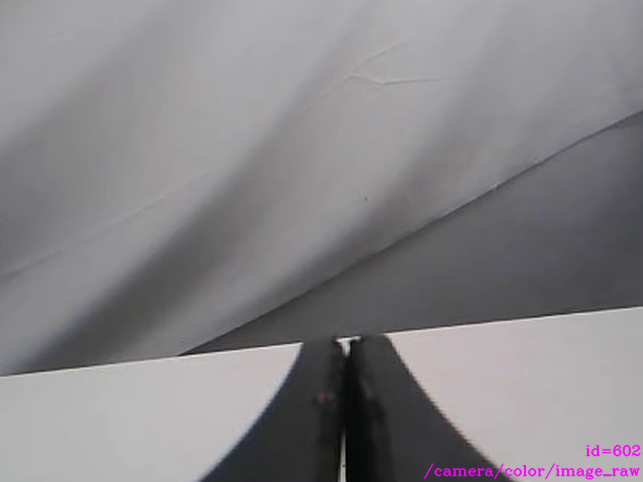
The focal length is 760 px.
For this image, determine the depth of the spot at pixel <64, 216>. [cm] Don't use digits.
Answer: eighty-six centimetres
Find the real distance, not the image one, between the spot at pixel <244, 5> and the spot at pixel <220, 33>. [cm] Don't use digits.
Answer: four centimetres
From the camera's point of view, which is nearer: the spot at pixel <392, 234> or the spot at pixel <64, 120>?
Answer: the spot at pixel <64, 120>
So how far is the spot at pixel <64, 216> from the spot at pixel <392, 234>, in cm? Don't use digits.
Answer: forty centimetres
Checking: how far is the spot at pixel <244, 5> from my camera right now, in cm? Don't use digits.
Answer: eighty-one centimetres
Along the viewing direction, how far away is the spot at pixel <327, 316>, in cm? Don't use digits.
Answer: ninety-nine centimetres
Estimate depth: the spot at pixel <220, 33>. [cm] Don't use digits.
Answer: eighty-two centimetres
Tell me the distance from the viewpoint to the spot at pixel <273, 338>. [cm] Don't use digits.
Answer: ninety-eight centimetres
